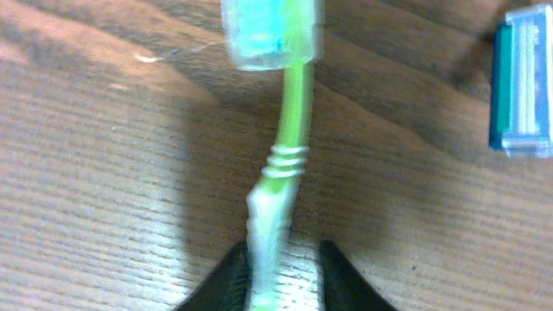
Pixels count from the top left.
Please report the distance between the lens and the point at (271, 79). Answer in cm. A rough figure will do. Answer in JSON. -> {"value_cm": 9}
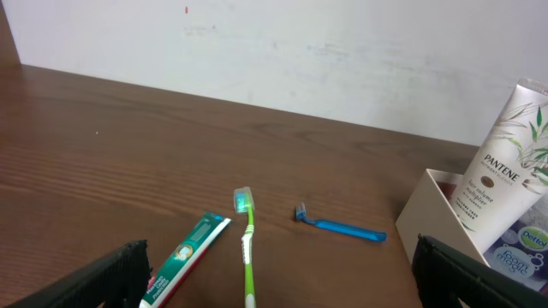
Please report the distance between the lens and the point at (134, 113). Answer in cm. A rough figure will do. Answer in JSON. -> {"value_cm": 49}
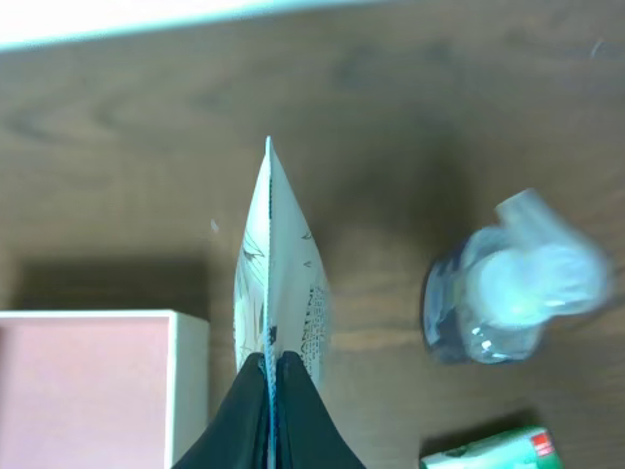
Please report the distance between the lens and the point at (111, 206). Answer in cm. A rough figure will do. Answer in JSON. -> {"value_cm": 37}
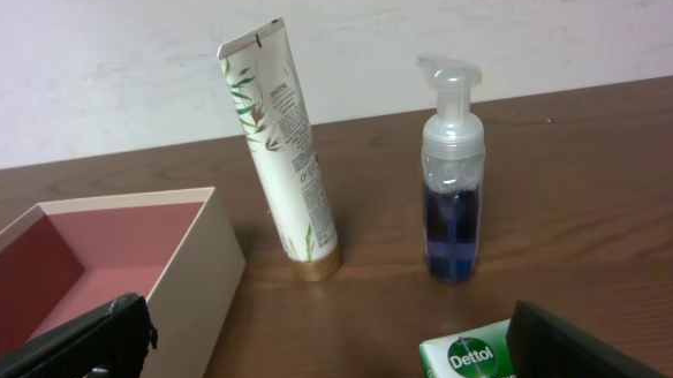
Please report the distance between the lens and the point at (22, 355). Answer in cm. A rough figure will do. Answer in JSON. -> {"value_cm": 6}
